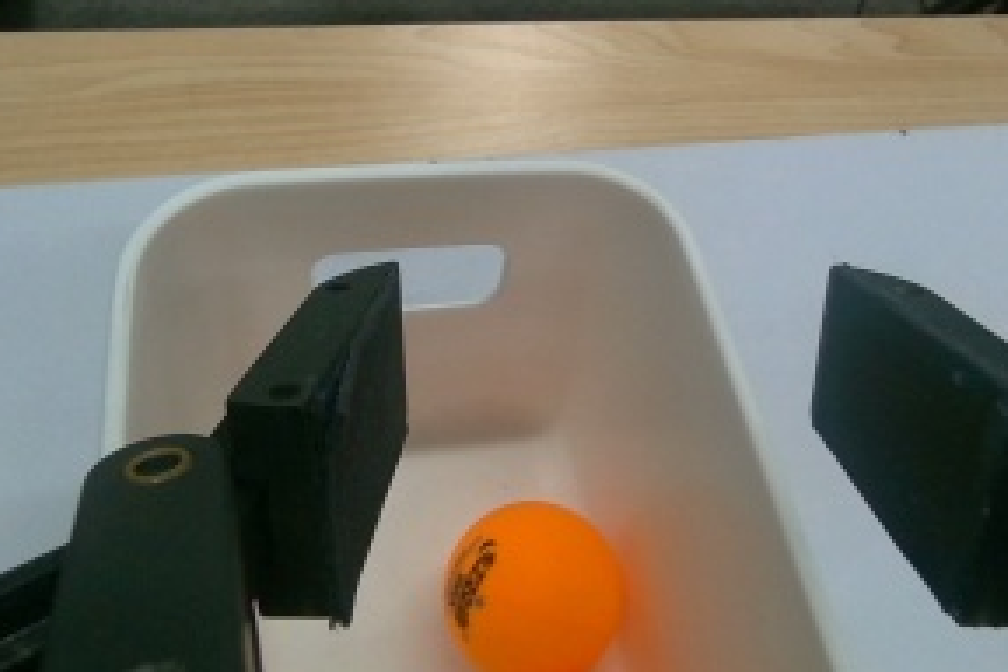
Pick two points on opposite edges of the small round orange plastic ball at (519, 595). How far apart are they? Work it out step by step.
Physical size ≈ 3.9 cm
Endpoints: (446, 595), (621, 595)
Apparent size = 621 - 446 = 175 px
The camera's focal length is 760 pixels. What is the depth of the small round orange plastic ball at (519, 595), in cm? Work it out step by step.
Distance from the camera = focal length * physical size / apparent size = 760 * 3.9 / 175 = 16.9 cm
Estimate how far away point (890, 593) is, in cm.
21.3
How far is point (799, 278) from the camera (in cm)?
27.3
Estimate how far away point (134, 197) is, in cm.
25.0
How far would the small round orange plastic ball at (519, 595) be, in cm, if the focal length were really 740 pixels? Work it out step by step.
Distance from the camera = focal length * physical size / apparent size = 740 * 3.9 / 175 = 16.5 cm
